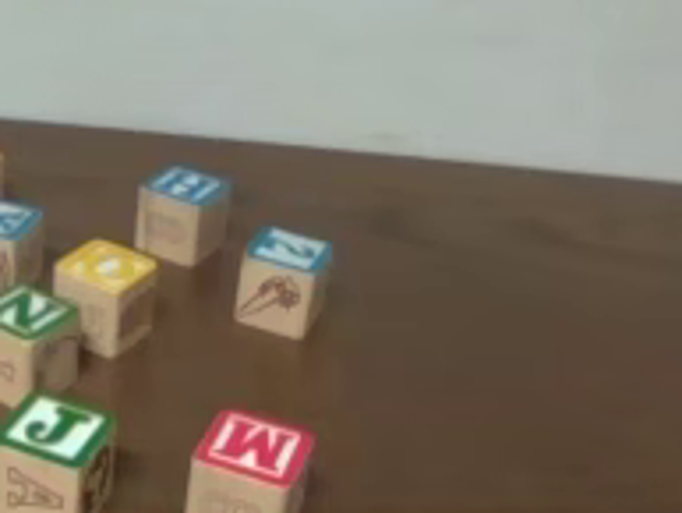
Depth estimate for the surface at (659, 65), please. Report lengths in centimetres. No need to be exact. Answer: 63 centimetres
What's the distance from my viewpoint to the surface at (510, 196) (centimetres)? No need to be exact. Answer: 61 centimetres
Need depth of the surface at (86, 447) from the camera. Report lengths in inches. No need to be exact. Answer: 13 inches
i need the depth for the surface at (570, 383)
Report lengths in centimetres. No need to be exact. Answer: 47 centimetres
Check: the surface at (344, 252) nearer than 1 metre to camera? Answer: Yes
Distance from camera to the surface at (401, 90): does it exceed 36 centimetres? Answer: Yes
